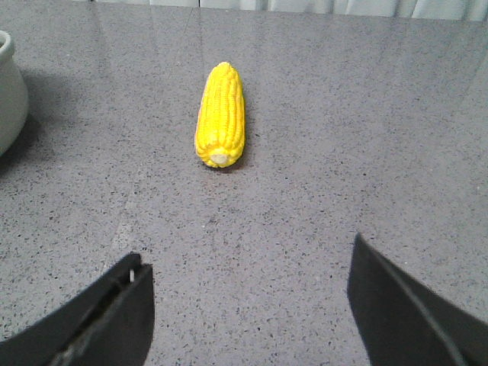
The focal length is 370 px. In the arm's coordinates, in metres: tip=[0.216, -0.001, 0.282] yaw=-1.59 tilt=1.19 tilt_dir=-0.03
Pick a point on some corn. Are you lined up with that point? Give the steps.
Corn: pixel (222, 114)
Going straight down, the gripper lands: below the picture
Offset right in the picture ≈ -0.023 m
Offset up in the picture ≈ 0.266 m
Picture right, in the arm's axes = (cos(yaw), sin(yaw)) = (cos(-1.59), sin(-1.59)) = (-0.019, -1.000)
Picture up, in the arm's axes = (-sin(yaw), cos(yaw)) = (1.000, -0.019)
Move = offset right × picture right + offset up × picture up = -0.023 × (-0.019, -1.000) + 0.266 × (1.000, -0.019) = (0.266, 0.018) m
New position = tip + move = (0.216, -0.001) + (0.266, 0.018) = (0.482, 0.017) m
Length of the move = √(0.266² + 0.018²) = 0.267 m
Lined up (within 0.02 m)? 0.267 ≥ 0.02, so no
